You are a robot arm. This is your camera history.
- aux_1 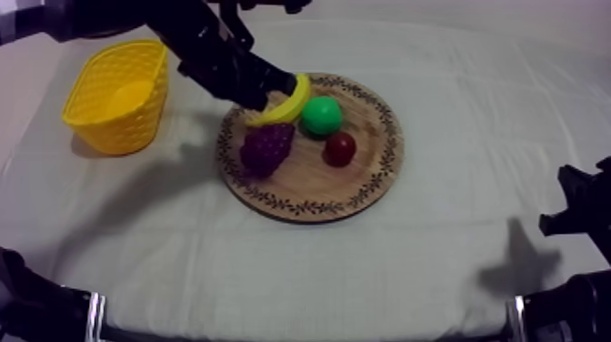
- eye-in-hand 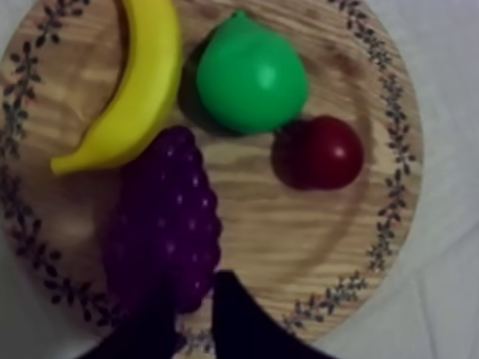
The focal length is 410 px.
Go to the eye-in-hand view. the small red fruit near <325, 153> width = 0.047 meters
